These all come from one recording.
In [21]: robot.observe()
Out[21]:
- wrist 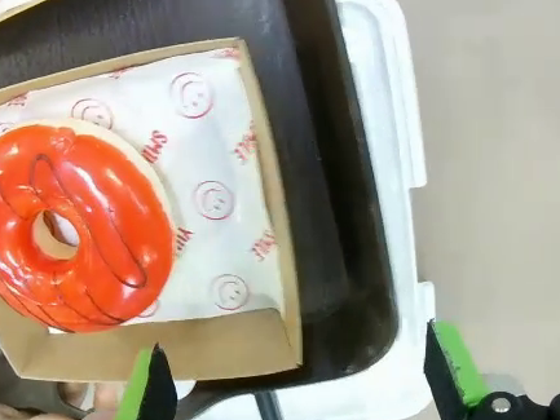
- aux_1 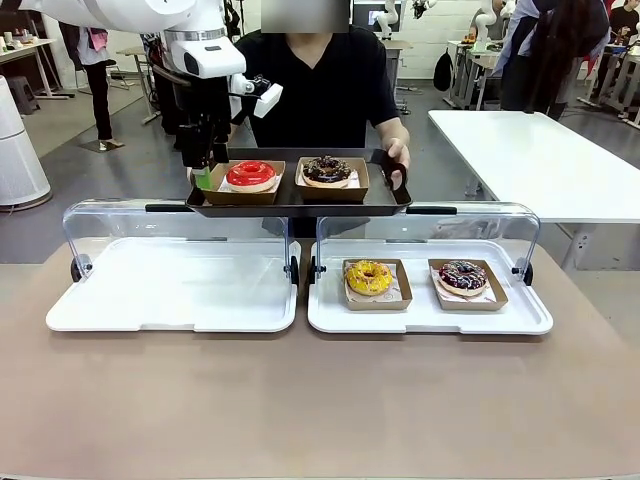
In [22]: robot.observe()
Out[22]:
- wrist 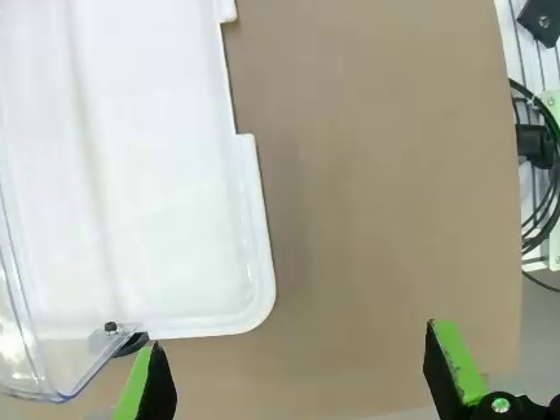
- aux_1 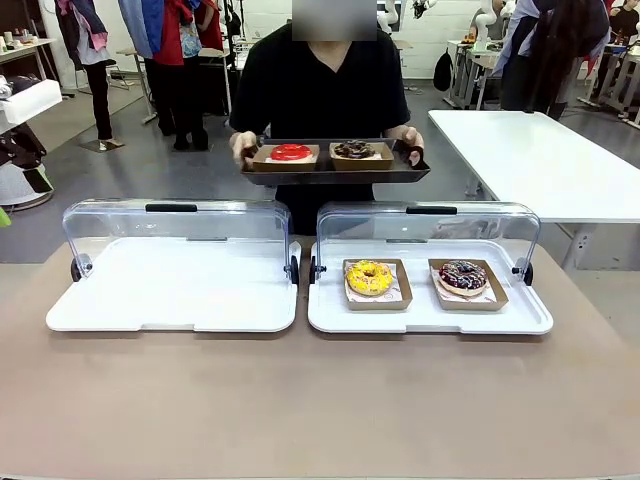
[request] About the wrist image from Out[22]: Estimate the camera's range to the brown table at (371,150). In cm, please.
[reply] 41.5
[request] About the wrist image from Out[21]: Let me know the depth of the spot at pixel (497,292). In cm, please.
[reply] 46.1
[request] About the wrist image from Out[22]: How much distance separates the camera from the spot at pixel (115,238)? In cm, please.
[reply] 42.9
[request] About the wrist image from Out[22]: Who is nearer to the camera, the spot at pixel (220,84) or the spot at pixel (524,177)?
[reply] spot at pixel (220,84)
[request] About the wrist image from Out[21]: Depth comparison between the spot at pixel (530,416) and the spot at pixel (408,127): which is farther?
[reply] spot at pixel (408,127)
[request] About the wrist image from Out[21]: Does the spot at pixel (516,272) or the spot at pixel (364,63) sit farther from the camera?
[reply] spot at pixel (516,272)
